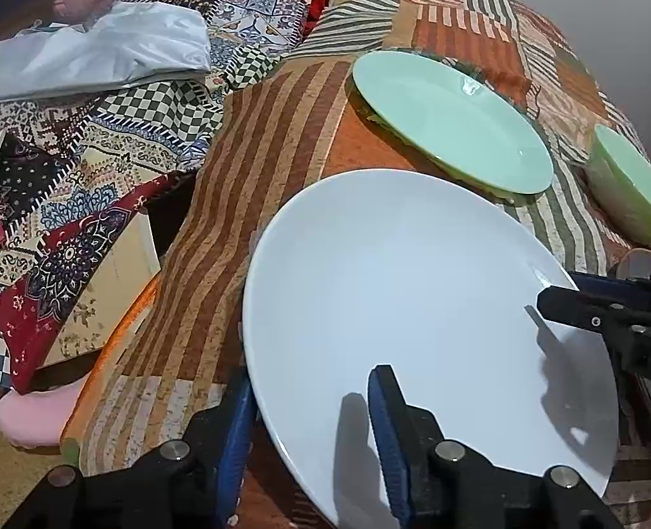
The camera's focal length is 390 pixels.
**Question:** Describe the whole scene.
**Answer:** A white plate and a mint green oval plate lie on a striped, patchwork-style cloth in browns, oranges and creams, with part of a light green dish at the right edge. Black gripper parts reach in from the bottom and the right, some of them over the white plate. On the left are more patterned fabric, a shiny pale item near a partly visible hand, and something pink lower down.

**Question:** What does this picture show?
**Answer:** Black gripper jaws are around a big white plate on a patterned patchwork cloth, with a pale green plate and a green bowl-like dish beyond it.

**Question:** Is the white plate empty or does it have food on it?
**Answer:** Empty, with only shadows on it.

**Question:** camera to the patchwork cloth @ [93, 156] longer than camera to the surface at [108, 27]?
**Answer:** No

